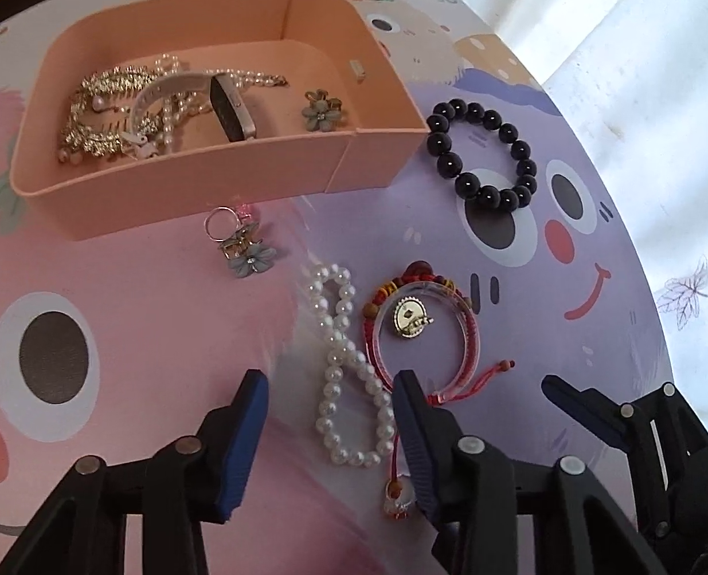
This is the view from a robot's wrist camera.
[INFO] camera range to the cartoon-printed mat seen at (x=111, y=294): 0.129 m
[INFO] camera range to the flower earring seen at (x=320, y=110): 0.171 m
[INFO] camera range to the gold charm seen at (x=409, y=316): 0.165 m
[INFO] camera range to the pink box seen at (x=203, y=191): 0.136 m
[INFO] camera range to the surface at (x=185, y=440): 0.073 m
